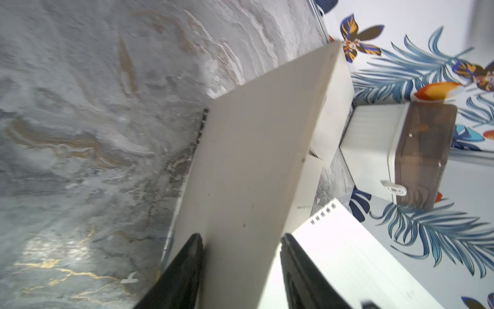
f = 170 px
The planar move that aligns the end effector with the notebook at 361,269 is 0.160 metres right and 0.159 metres down.
